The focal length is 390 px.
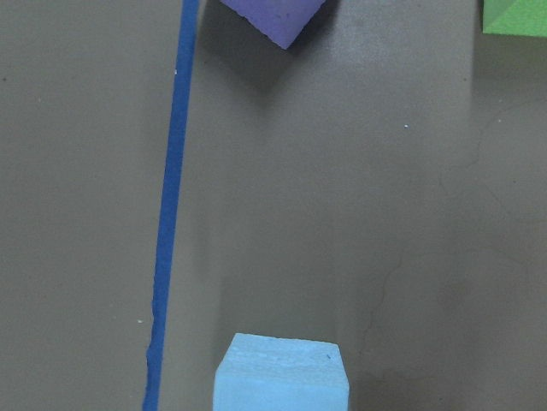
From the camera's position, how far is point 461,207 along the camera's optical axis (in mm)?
218

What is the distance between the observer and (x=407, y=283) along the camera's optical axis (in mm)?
219

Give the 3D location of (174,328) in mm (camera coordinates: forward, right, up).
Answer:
(225, -56, -71)

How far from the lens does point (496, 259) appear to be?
21.7 cm

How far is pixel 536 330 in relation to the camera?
215 mm

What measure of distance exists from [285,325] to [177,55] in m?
0.17

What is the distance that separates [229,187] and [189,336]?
0.09m

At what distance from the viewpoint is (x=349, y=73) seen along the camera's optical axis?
0.22m

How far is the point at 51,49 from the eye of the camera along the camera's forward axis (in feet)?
0.76

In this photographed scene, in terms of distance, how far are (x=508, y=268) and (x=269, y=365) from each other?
0.14m

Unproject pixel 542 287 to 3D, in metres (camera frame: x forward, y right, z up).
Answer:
(0.215, 0.147, -0.046)

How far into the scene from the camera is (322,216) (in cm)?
22.2

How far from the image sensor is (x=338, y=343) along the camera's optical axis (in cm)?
22.0

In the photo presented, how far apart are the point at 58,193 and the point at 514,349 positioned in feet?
0.89

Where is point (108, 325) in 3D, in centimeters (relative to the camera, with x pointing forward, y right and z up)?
(22.7, -9.5, -7.0)

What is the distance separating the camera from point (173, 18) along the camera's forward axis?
228 mm

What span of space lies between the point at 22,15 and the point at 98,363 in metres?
0.21

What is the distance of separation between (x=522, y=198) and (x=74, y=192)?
25.3cm
